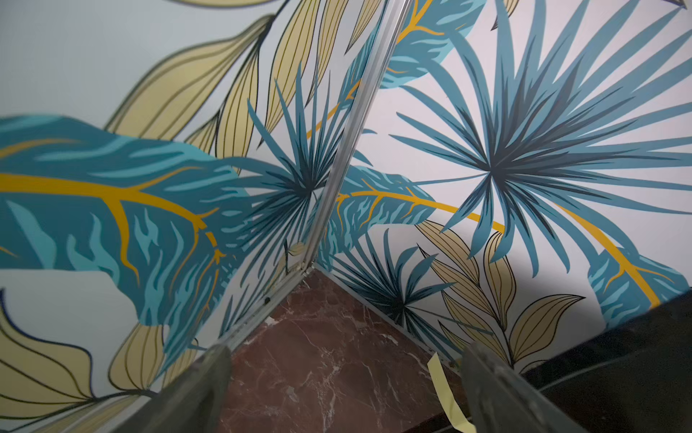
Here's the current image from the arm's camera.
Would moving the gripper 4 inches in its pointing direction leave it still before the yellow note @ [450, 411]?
No.
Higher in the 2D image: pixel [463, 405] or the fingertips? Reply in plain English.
In the 2D image, the fingertips appear higher than pixel [463, 405].
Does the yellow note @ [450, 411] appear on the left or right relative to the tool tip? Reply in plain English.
Measured against the claw, the yellow note @ [450, 411] lies right.
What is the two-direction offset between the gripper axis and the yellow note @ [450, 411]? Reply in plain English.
The in-plane displacement from the gripper axis to the yellow note @ [450, 411] amounts to 3.7 inches right and 6.1 inches down.
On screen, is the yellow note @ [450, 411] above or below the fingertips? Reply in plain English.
The yellow note @ [450, 411] appears below the fingertips in the photo.
